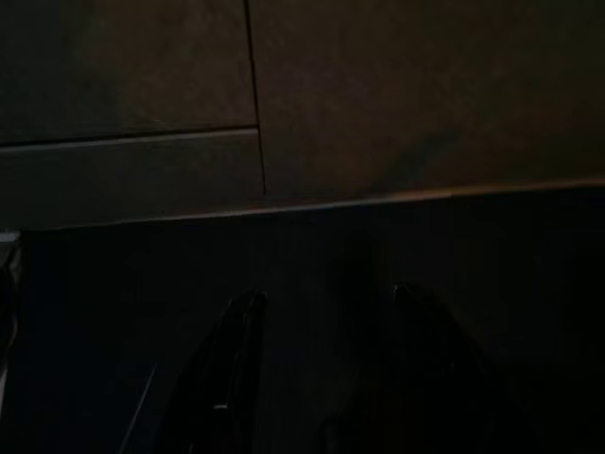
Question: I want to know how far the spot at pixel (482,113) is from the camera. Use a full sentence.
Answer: The spot at pixel (482,113) is at a depth of 44.4 centimeters.

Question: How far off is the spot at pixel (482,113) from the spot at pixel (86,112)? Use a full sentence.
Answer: Between the spot at pixel (86,112) and the spot at pixel (482,113), the distance is 42.6 centimeters.

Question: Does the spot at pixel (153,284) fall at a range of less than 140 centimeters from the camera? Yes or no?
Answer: Yes.

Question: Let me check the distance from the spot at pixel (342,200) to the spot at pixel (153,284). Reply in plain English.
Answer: Straight-line distance, the spot at pixel (342,200) to the spot at pixel (153,284): 39.1 centimeters.

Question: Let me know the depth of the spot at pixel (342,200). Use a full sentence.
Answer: The distance between the lens and the spot at pixel (342,200) is 72.2 centimeters.

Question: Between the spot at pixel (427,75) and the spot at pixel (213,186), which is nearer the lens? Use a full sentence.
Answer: Between the spot at pixel (213,186) and the spot at pixel (427,75), the one more in the foreground is the spot at pixel (427,75).

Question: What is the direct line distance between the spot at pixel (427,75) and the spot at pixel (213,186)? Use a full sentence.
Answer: A string stretched from the spot at pixel (427,75) to the spot at pixel (213,186) would measure 33.2 centimeters.

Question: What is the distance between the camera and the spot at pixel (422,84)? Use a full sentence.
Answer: Along the camera's viewing axis, the spot at pixel (422,84) is 37.8 centimeters out.

